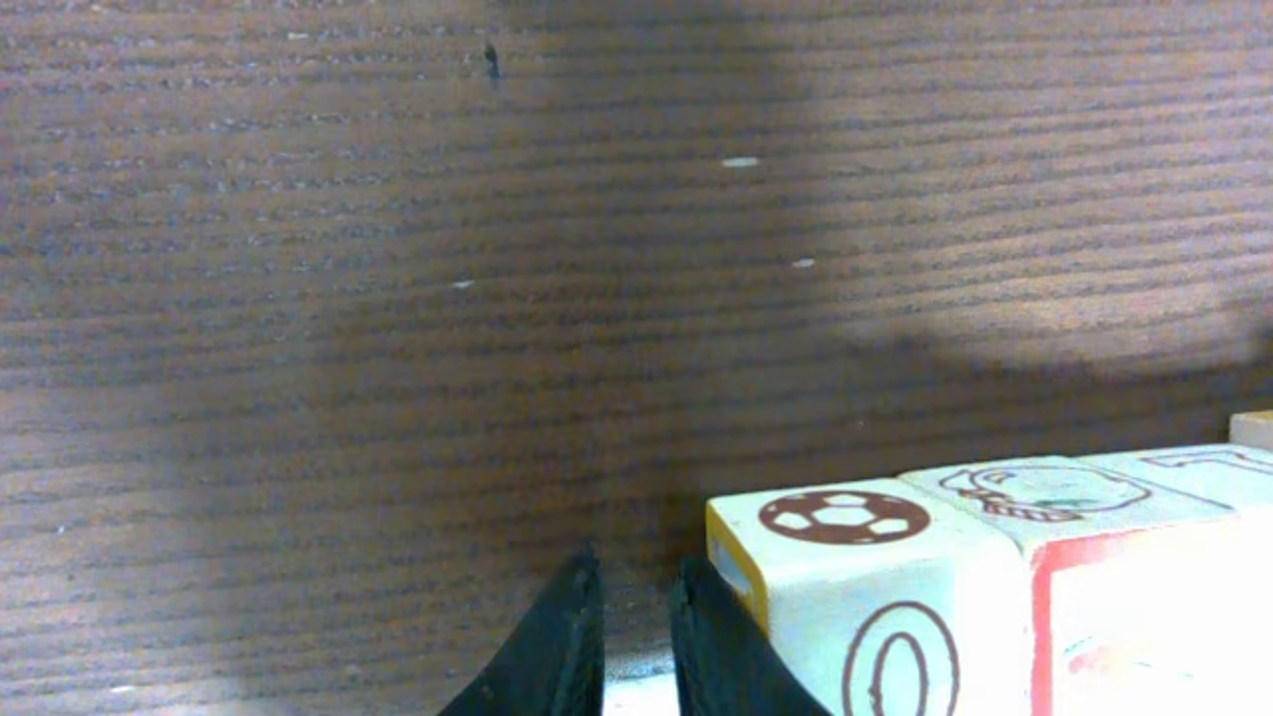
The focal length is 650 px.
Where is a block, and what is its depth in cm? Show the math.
Position in the image: (878, 579)
Edges: (742, 597), (1027, 597)
Size in pixels = 1027 - 742 = 285 px
Actual size ≈ 3.4 cm
Distance from the camera = focal length * actual size / size in pixels = 650 * 3.4 / 285 = 7.8 cm
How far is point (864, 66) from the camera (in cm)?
9.7
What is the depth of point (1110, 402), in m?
0.107
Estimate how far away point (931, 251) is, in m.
0.101
